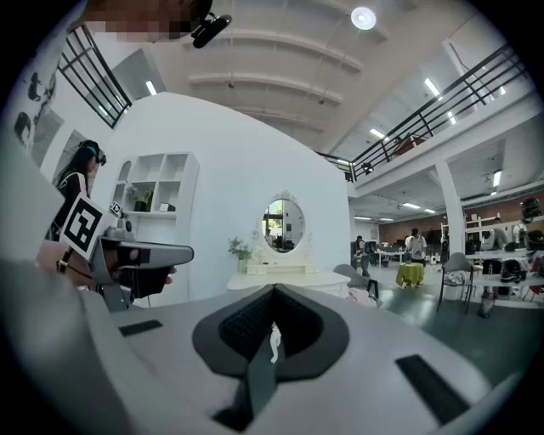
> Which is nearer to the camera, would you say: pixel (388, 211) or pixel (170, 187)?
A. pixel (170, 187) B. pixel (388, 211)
A
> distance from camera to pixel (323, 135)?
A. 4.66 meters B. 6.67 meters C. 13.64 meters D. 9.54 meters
A
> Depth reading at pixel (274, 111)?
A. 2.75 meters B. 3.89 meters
B
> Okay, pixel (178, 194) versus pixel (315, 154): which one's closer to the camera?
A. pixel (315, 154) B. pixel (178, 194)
B
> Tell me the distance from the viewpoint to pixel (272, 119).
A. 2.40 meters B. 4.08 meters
B
